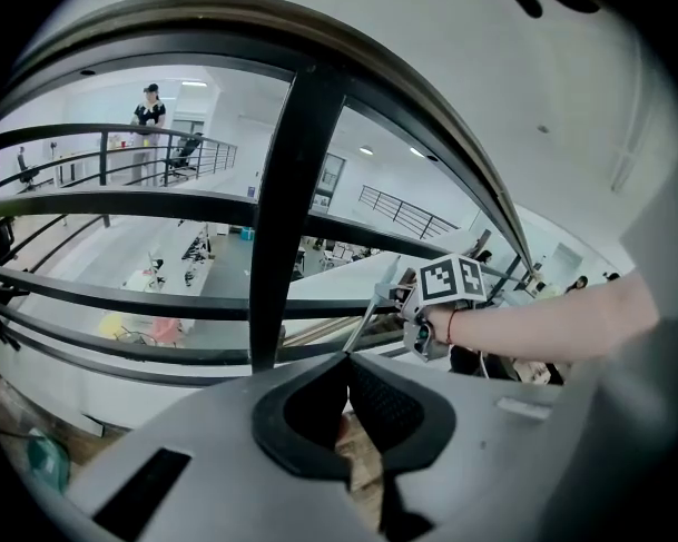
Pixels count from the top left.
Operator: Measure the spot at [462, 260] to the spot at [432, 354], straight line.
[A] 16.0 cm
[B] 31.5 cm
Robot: [A]
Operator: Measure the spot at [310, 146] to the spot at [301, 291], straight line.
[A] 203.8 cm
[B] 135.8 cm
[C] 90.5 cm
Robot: [A]
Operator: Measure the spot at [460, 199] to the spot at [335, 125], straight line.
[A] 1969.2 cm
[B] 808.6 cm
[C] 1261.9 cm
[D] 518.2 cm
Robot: [D]
